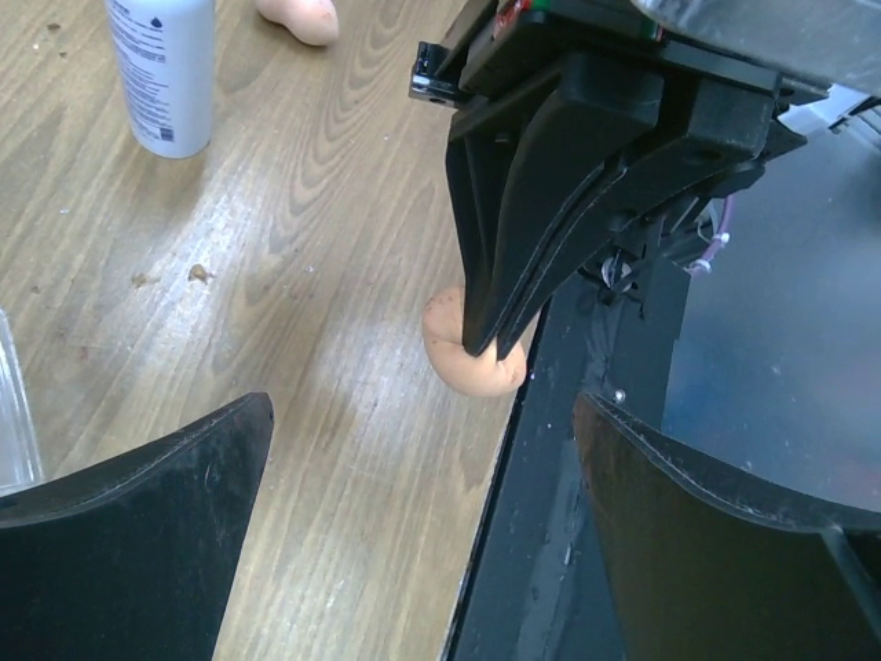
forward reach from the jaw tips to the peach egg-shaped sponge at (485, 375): 4 cm
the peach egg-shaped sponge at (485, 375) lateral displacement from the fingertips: right by 2 cm
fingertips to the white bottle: 20 cm
